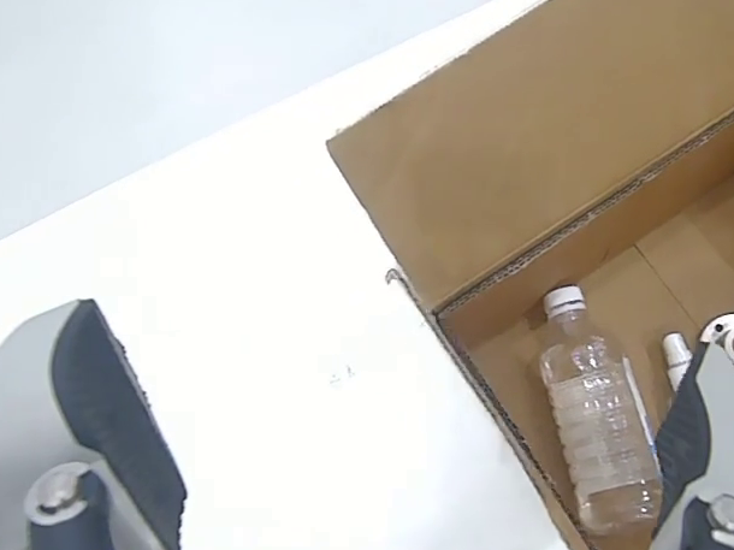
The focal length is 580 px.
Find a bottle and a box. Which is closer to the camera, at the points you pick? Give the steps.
Bottle: pixel (601, 430), depth ≈ 41.2 cm
Box: pixel (569, 160), depth ≈ 31.0 cm
Comparison: 31.0 < 41.2
Closer to the camera: box
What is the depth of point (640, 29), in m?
0.274
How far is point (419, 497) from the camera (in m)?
0.473
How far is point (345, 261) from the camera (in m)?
0.523
